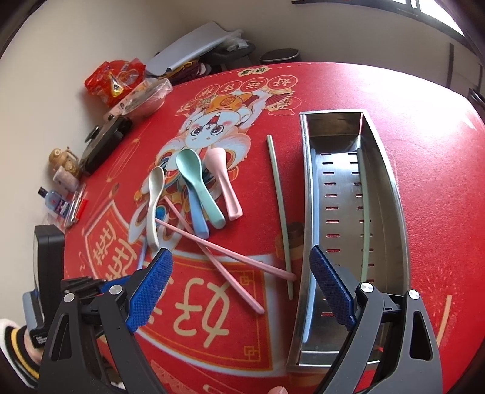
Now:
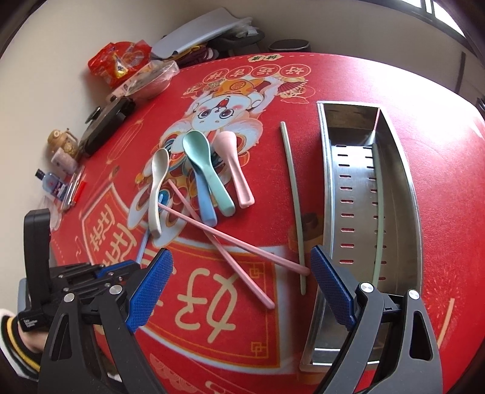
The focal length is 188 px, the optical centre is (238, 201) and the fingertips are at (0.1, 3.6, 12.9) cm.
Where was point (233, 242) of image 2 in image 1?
[224, 252]
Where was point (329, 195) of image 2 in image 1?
[310, 204]
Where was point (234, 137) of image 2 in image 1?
[224, 153]
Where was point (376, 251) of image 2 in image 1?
[363, 254]
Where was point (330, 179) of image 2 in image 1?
[310, 188]
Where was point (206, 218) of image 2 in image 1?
[199, 231]
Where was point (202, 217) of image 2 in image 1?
[195, 230]
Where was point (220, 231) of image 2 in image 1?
[212, 243]
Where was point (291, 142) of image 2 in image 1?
[277, 154]
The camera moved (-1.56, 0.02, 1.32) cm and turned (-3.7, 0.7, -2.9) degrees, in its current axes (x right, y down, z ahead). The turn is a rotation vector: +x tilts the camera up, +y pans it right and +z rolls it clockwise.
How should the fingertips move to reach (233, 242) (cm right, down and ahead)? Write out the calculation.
Match in image 1: (224, 252)
Lens distortion: too large to triangulate
Depth ≈ 19.0 cm
Right of the camera = (x − centre x) × depth / focal length = (233 − 238) × 19.0 / 188 = -0.5 cm
Down from the camera = (y − centre y) × depth / focal length = (242 − 201) × 19.0 / 188 = 4.1 cm
Offset = (right, down, depth) − fingertips = (-0.5, 4.1, 19.0) − (0.1, 3.6, 12.9) = (-0.6, 0.5, 6.1) cm
Between the fingers? no
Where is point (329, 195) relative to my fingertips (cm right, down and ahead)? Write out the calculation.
Match in image 1: (310, 204)
Lens distortion: too large to triangulate
Depth ≈ 14.4 cm
Right of the camera ≈ 7.6 cm
Down from the camera ≈ -0.5 cm
Offset = (right, down, depth) − fingertips = (7.6, -0.5, 14.4) − (0.1, 3.6, 12.9) = (7.5, -4.1, 1.5) cm
Between the fingers? no
